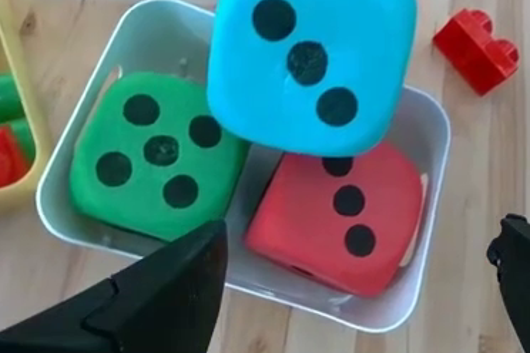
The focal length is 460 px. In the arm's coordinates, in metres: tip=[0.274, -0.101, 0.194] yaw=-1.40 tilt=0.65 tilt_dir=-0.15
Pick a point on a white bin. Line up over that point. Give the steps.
White bin: at (369, 309)
Where the gripper would land: (275, 262)
Gap right in the picture ≈ 0.056 m
Gap up in the picture ≈ -0.026 m
Picture right, in the arm's axes = (cos(yaw), sin(yaw)) = (cos(-1.40), sin(-1.40)) = (0.170, -0.985)
Picture up, in the arm's axes = (-sin(yaw), cos(yaw)) = (0.985, 0.170)
Move = gap right · picture right + gap up · picture up = 0.056 · (0.170, -0.985) + (-0.026) · (0.985, 0.170) = (-0.016, -0.060) m
Target = tip + move = (0.274, -0.101) + (-0.016, -0.060) = (0.258, -0.161) m
Length of the move = √((-0.016)² + (-0.060)²) = 0.062 m
Lined up before moving (within 0.02 m)? 0.062 ≥ 0.02, so no
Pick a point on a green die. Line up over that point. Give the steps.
Green die: at (150, 160)
Where the gripper would land: (275, 262)
Gap right in the picture ≈ -0.066 m
Gap up in the picture ≈ 0.049 m
Picture right, in the arm's axes = (cos(yaw), sin(yaw)) = (cos(-1.40), sin(-1.40)) = (0.170, -0.985)
Picture up, in the arm's axes = (-sin(yaw), cos(yaw)) = (0.985, 0.170)
Move = gap right · picture right + gap up · picture up = -0.066 · (0.170, -0.985) + 0.049 · (0.985, 0.170) = (0.037, 0.073) m
Target = tip + move = (0.274, -0.101) + (0.037, 0.073) = (0.311, -0.028) m
Length of the move = √(0.037² + 0.073²) = 0.082 m
Lined up before moving (within 0.02 m)? 0.082 ≥ 0.02, so no
